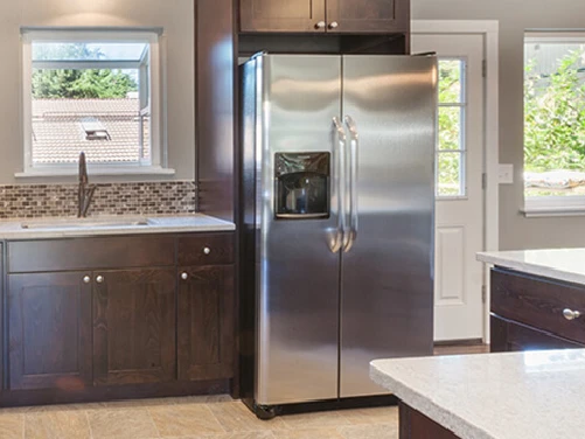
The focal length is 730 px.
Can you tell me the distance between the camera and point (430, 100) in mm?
3351

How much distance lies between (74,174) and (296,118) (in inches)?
54.8

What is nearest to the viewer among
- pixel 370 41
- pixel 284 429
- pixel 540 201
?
pixel 284 429

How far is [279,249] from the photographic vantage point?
126 inches

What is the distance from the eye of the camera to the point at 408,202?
132 inches

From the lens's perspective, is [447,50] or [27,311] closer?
[27,311]

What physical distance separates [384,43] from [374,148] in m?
0.72

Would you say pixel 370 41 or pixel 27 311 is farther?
pixel 370 41

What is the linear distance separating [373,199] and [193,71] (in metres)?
1.35

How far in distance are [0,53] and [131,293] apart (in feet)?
4.92

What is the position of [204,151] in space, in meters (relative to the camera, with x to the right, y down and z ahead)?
(-0.47, -0.37, 3.89)

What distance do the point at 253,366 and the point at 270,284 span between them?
1.30 feet

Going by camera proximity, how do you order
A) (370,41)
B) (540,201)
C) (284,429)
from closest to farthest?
1. (284,429)
2. (370,41)
3. (540,201)

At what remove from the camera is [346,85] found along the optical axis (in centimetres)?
323

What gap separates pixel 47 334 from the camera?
3.21 m

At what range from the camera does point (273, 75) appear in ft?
10.2

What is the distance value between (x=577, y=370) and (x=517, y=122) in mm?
3607

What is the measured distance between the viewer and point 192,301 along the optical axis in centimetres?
337

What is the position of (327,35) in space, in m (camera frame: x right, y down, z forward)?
(0.18, -0.95, 3.76)

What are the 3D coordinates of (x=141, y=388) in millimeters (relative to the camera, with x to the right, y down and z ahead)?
(-721, 808, 3436)

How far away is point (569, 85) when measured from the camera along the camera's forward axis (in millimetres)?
4590

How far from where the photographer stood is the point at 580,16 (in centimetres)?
452

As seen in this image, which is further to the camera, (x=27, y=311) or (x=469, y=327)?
(x=469, y=327)
